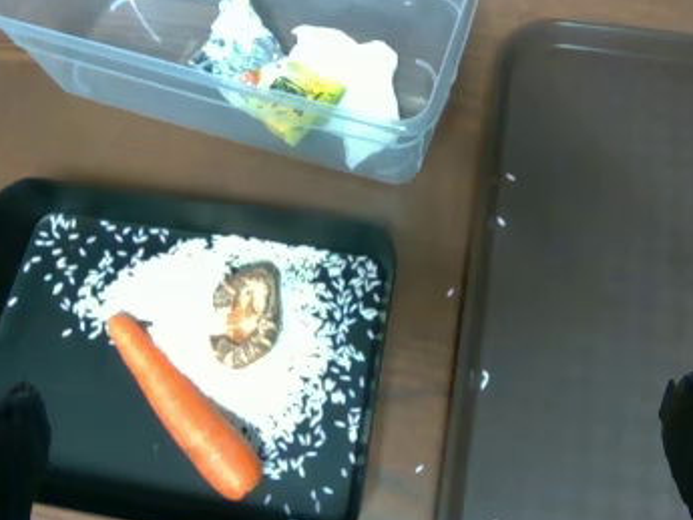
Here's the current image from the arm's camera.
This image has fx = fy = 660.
### The gripper should point straight at the carrot at (211, 440). How far must it move in each in-plane direction?
(A) 0.08 metres right, 0.22 metres up (B) 0.08 metres right, 0.22 metres down (C) 0.08 metres left, 0.22 metres up (D) 0.08 metres left, 0.22 metres down
(D)

### Gripper-to-black tray at (121, 472) alignment offset, please.
(A) 0.14 metres right, 0.25 metres down (B) 0.14 metres left, 0.25 metres up (C) 0.14 metres left, 0.25 metres down (D) 0.14 metres right, 0.25 metres up
(C)

